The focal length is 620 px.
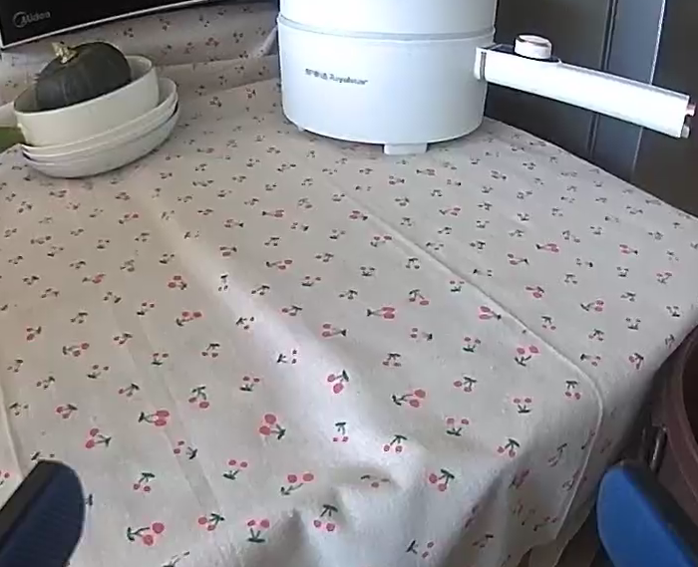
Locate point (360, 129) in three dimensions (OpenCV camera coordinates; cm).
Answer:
(1.1, -14.5, 56.3)

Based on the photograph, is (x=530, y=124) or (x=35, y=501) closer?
(x=35, y=501)

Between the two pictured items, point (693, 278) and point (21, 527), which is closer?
point (21, 527)

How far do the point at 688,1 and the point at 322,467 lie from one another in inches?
24.31

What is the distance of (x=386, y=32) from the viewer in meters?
0.505

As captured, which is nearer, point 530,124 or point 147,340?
point 147,340

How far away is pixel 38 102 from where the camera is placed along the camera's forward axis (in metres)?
0.532

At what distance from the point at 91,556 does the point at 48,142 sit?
40.7 centimetres

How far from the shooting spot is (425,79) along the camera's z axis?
53.3cm

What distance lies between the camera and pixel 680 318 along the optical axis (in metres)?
0.371

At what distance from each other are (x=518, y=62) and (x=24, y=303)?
46.2 centimetres

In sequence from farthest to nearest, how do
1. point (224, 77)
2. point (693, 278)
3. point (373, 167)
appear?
1. point (224, 77)
2. point (373, 167)
3. point (693, 278)

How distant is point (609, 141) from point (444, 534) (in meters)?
0.561

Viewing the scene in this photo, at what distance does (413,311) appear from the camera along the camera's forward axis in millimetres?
377

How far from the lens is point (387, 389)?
1.052ft

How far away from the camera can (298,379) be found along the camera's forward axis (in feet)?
1.121

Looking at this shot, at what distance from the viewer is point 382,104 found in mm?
545

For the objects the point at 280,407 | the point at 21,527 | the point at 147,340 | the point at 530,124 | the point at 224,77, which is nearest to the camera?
the point at 21,527

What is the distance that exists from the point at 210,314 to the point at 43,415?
0.419ft

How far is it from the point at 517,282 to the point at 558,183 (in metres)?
0.178

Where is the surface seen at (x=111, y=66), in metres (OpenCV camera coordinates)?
(-0.229, -0.211, 0.536)

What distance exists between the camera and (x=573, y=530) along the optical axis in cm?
41.6

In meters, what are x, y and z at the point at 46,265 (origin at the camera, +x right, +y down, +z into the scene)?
(-0.233, -0.015, 0.432)
